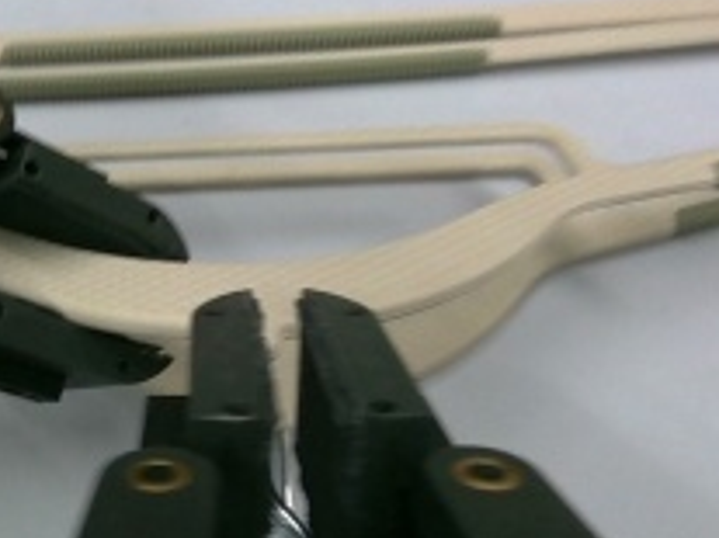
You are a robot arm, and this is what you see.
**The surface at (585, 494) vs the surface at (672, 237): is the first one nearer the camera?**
yes

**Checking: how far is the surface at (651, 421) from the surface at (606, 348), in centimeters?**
approx. 1.9 centimeters

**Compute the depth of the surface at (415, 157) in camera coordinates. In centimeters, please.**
approx. 21.6 centimeters

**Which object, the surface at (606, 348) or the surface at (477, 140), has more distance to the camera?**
the surface at (477, 140)

